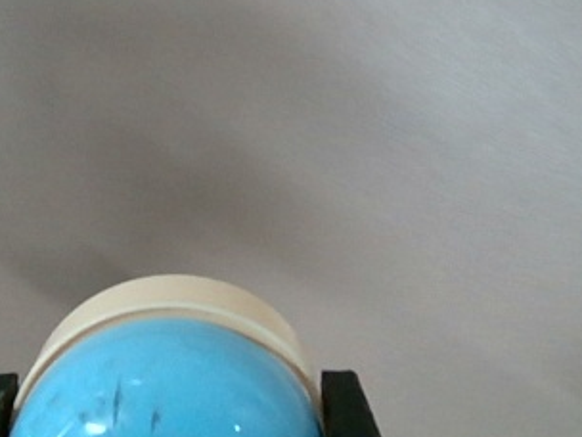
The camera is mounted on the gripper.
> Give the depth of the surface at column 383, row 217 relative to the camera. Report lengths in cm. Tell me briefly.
Maybe 25.2 centimetres.
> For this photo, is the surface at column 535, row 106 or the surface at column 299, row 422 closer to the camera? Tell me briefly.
The surface at column 299, row 422 is in front.
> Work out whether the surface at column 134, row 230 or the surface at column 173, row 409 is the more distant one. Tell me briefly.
The surface at column 134, row 230, it's more distant.
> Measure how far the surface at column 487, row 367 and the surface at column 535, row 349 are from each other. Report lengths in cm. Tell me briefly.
Best guess: 1.7 centimetres.
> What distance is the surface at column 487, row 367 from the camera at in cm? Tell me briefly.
Depth: 26.6 centimetres.
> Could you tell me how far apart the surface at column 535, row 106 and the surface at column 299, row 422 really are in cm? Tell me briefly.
Looks like 15.0 centimetres.
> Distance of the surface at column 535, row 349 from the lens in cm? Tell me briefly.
26.4 centimetres, roughly.
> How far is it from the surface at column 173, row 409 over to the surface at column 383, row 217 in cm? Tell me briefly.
I get 14.2 centimetres.
